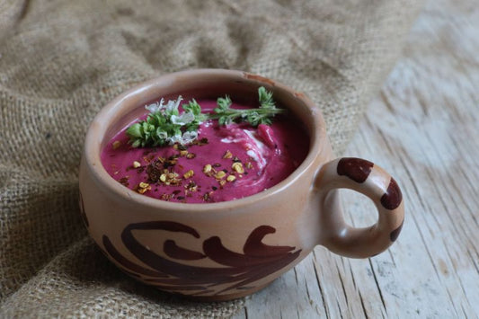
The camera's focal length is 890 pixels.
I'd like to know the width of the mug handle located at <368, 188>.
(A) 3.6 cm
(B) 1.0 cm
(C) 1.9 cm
A
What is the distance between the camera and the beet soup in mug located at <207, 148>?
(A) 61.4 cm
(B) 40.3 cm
B
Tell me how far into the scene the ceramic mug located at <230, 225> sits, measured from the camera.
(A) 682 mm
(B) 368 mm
B
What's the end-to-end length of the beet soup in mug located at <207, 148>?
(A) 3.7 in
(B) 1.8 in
A
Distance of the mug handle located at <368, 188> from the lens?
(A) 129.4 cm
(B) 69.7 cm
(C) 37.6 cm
C
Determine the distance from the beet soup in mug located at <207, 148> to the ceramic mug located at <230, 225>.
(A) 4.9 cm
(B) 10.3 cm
A
